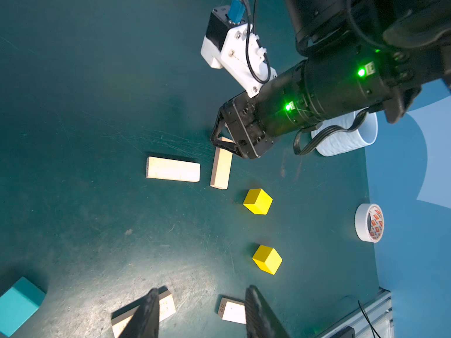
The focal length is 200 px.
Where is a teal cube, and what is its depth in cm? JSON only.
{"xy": [19, 302], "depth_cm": 17.9}
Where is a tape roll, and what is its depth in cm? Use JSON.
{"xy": [368, 217], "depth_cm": 50.1}
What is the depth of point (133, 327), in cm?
7.1
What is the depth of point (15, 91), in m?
0.208
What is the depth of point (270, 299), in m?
0.357
